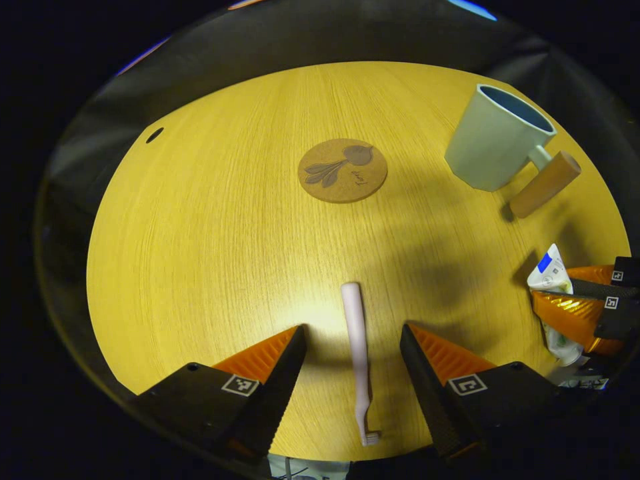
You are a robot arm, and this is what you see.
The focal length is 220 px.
Query: Compare the point at (313,212) with the point at (258,355): which one is closer to the camera?
Result: point at (258,355)
Query: Compare the point at (250,145) with the point at (289,283): which one is closer to the camera?
Result: point at (289,283)
Query: Compare the point at (387,114) with the point at (452,221): which one is closer to the camera?
Result: point at (452,221)
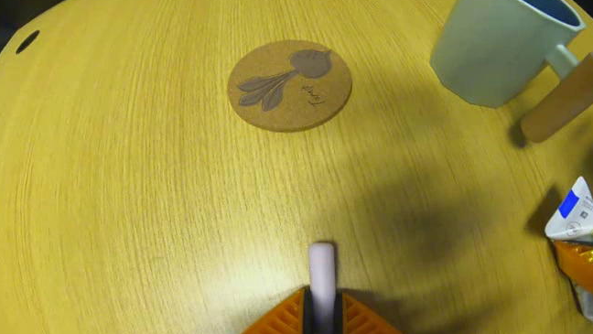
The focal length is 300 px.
Query: Compare the point at (281,168) with the point at (427,6): which one is closer to the camera?
Result: point at (281,168)
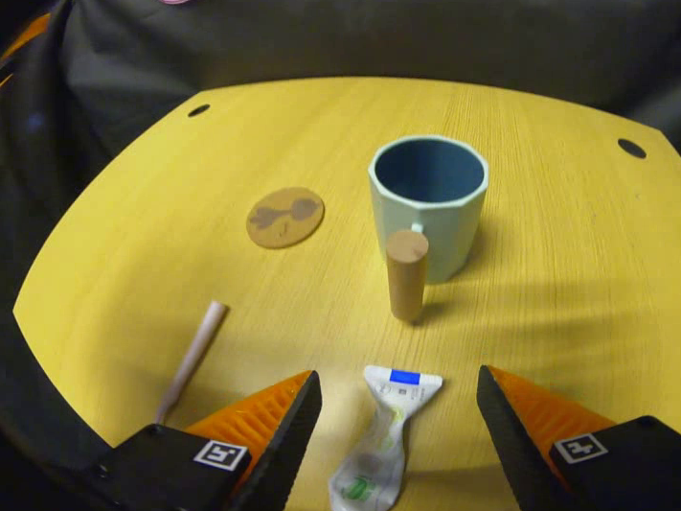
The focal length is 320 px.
Query: Compare the point at (330,463) with the point at (294,329): which one is closer to the camera?
Result: point at (330,463)
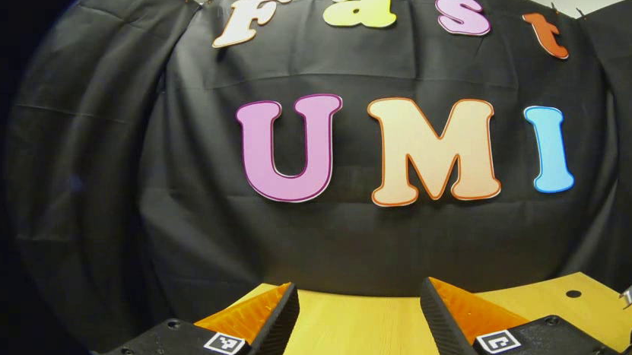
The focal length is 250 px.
Query: Compare the point at (506,228) with the point at (309,346): which one is closer to the camera?
Result: point at (309,346)
